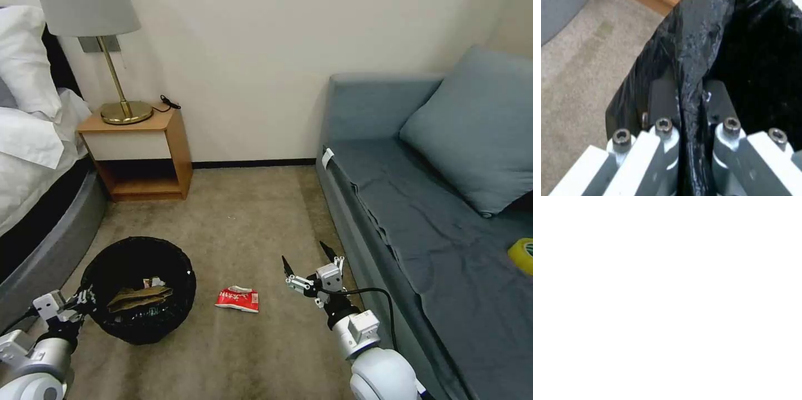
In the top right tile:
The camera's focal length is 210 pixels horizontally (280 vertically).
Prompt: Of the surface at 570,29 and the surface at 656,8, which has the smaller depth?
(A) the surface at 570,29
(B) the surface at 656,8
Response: A

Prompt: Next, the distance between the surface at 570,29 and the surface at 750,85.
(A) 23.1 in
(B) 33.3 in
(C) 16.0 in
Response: A

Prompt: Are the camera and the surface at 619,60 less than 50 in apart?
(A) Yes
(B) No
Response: A

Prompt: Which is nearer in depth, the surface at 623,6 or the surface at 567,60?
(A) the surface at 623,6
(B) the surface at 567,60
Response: B

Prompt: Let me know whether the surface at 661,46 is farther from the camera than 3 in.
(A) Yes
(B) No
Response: A

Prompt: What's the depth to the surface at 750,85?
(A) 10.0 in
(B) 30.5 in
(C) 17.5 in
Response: A

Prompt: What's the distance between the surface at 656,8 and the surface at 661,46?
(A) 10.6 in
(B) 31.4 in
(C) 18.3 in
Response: B

